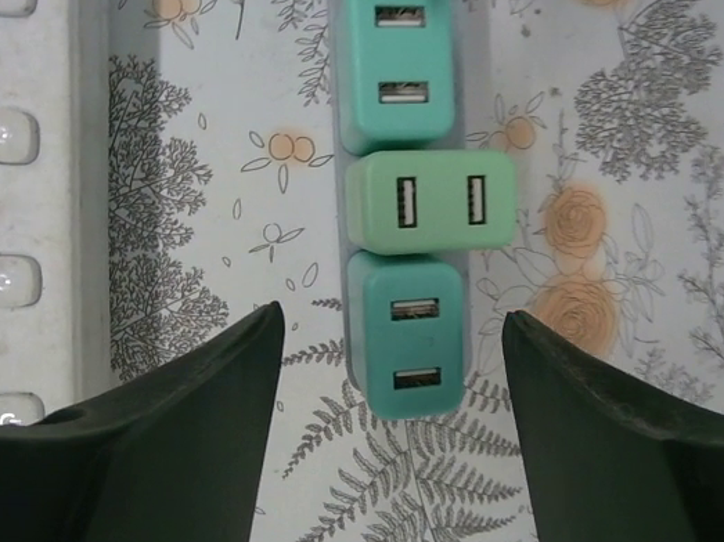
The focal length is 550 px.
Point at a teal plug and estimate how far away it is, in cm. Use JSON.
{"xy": [406, 300], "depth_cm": 13.6}
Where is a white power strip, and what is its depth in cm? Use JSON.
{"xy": [31, 295], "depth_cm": 16.0}
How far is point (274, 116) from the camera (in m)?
0.20
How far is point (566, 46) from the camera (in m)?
0.21
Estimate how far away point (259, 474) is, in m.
0.13
